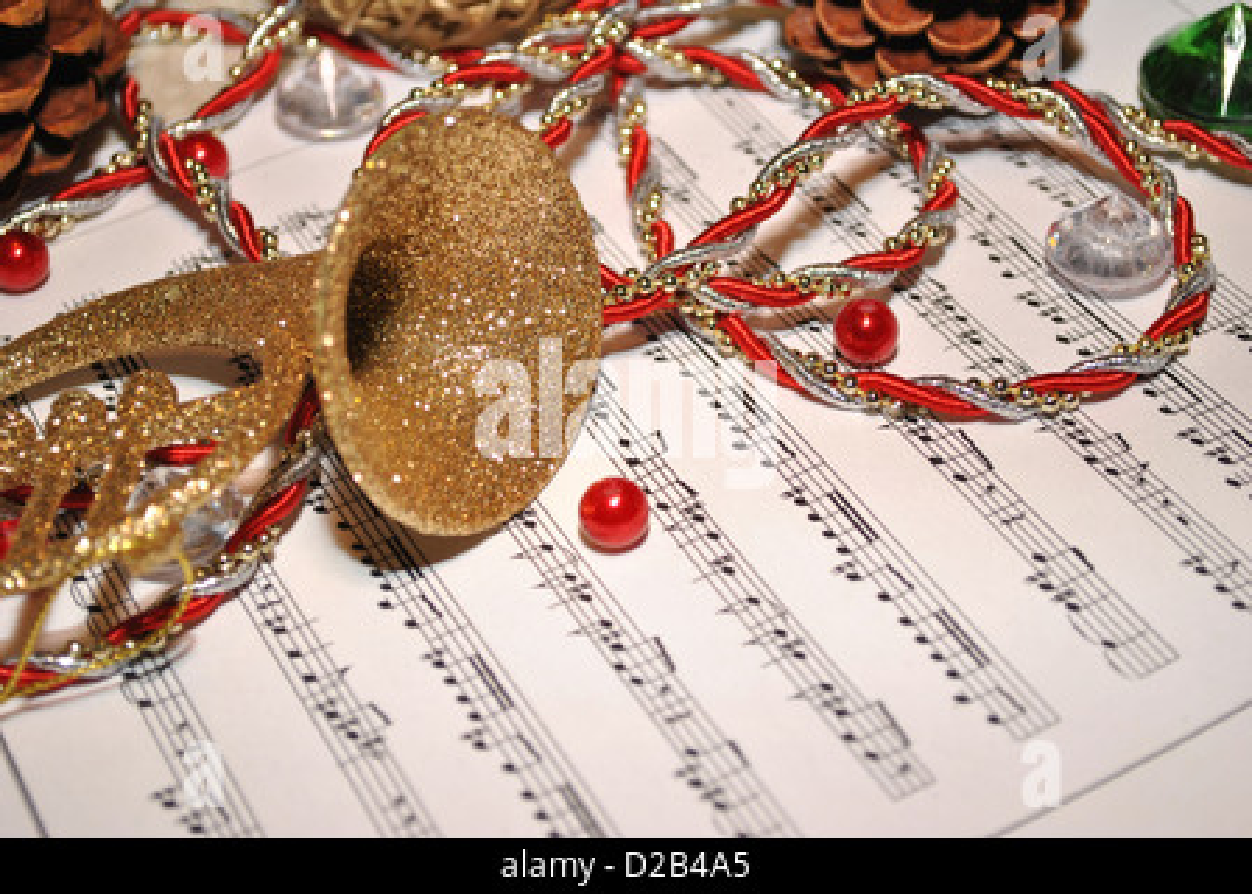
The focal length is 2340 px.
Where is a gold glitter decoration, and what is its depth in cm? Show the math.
Position in the image: (459, 322)
Opposite edges: (448, 535), (470, 110)
Size in the image = √((470 − 448)² + (535 − 110)²) = 426 px
Real size ≈ 4.7 cm
Distance = focal length × real size / size in the image = 2340 × 4.7 / 426 = 25.8 cm
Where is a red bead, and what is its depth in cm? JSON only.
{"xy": [613, 515], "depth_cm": 25.5}
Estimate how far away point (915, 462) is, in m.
0.267
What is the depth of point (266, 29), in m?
0.296
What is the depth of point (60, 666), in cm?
24.6
